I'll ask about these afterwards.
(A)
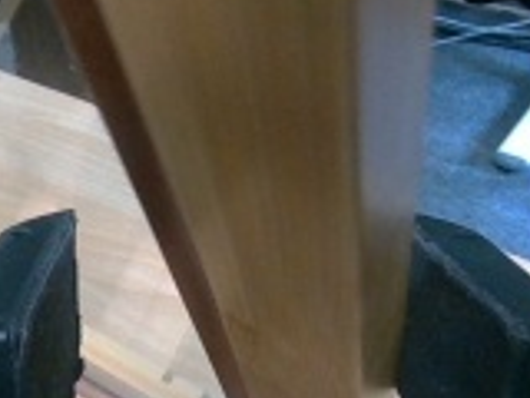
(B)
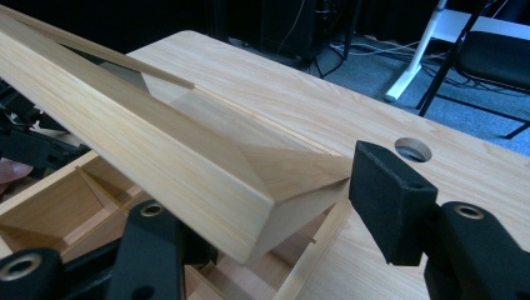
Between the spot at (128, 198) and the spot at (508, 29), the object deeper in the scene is the spot at (508, 29).
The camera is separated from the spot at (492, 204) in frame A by 1.4 m.
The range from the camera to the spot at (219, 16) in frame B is 1.4 m.
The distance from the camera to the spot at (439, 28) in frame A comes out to 1.9 m.
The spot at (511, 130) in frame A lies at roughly 1.6 m from the camera.
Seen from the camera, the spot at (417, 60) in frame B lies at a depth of 1.6 m.
